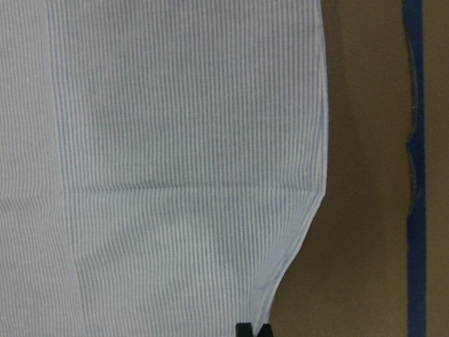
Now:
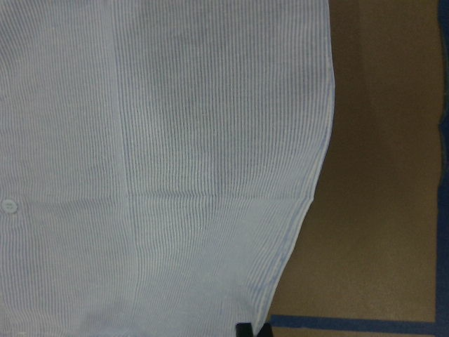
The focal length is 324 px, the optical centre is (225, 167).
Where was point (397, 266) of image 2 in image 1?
[363, 312]
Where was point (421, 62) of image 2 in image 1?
[386, 70]
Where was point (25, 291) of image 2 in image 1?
out of view
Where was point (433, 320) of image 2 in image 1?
out of view
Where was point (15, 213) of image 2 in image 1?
out of view
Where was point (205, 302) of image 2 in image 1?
out of view
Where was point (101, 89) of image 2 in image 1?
out of view
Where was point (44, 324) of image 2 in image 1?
out of view
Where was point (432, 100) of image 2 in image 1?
[399, 114]
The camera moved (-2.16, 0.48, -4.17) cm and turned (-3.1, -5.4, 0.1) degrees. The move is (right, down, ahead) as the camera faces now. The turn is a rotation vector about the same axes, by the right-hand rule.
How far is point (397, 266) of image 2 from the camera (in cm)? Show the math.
In image 1: (363, 312)
Lens distortion: small
Without the rotation = (363, 312) rotated by (3.1, 5.4, -0.1) degrees = (397, 297)
Disparity in y = 297 - 266 = 31 px
Pixels from centre = 297 - 167 = 130 px
Depth = (focal length * move down - pixels from centre * move ahead) / disparity = (324 * 0.48 - 130 * (-4.17)) / 31 = (155.52 - (-542.1)) / 31 = 697.62 / 31 = 22.5 cm
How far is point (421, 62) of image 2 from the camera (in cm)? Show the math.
In image 1: (386, 70)
Lens distortion: small
Without the rotation = (386, 70) rotated by (3.1, 5.4, -0.1) degrees = (429, 44)
Disparity in y = 44 - 62 = -18 px
Pixels from centre = 44 - 167 = -123 px
Depth = (focal length * move down - pixels from centre * move ahead) / disparity = (324 * 0.48 - (-123) * (-4.17)) / (-18) = (155.52 - 512.91) / (-18) = -357.39 / (-18) = 19.9 cm
